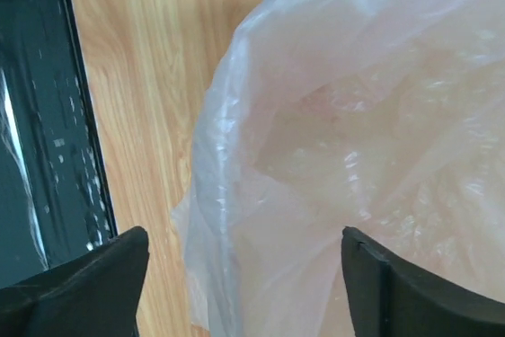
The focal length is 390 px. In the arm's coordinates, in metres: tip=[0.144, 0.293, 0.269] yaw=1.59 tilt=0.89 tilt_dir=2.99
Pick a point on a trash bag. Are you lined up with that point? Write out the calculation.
Trash bag: pixel (483, 189)
Where the gripper would land if lowered vertically: (203, 204)
Error right in the image ≈ 0.181 m
Error up in the image ≈ 0.018 m
Image right, in the arm's axes = (cos(yaw), sin(yaw)) = (cos(1.59), sin(1.59)) = (-0.019, 1.000)
Image up, in the arm's axes = (-sin(yaw), cos(yaw)) = (-1.000, -0.019)
Move = error right * image right + error up * image up = 0.181 * (-0.019, 1.000) + 0.018 * (-1.000, -0.019) = (-0.021, 0.181) m
New position = tip + move = (0.144, 0.293) + (-0.021, 0.181) = (0.123, 0.474) m
Distance to move = sqrt((-0.021)^2 + 0.181^2) = 0.182 m
Lined up (within 0.02 m)? 0.182 >= 0.02, so no
